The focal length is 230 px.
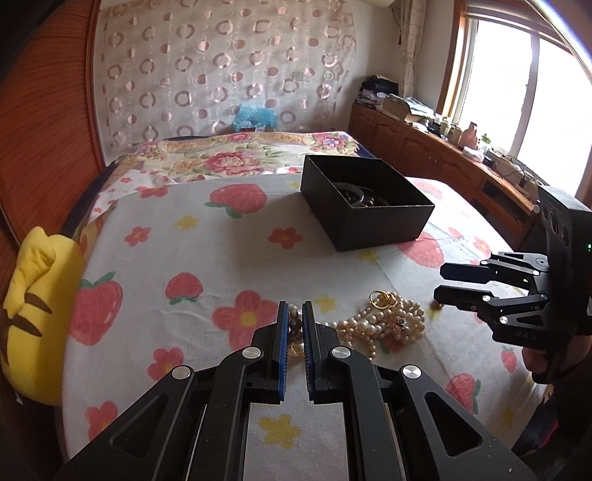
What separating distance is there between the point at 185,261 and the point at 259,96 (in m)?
2.02

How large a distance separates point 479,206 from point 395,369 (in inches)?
57.34

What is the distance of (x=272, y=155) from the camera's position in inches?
43.00

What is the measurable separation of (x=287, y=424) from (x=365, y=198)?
269 mm

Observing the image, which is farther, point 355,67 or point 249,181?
point 355,67

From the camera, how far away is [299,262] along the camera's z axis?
223 mm

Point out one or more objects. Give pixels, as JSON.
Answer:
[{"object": "yellow plush toy", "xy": [37, 315]}, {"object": "cream-white pearl necklace", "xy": [385, 322]}]

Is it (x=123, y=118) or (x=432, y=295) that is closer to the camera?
(x=432, y=295)

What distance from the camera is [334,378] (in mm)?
72

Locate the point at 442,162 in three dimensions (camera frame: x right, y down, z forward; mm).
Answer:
(980, -598, 1204)

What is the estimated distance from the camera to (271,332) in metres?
0.09

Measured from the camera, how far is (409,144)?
1.44 m

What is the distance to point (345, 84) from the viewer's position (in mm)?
1725

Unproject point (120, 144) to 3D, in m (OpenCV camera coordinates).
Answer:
(-1.565, -0.960, 1.416)

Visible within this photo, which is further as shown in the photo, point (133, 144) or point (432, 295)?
point (133, 144)

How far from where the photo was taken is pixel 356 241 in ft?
0.76

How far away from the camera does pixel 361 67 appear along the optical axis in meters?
1.62

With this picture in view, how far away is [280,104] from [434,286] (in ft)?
6.83
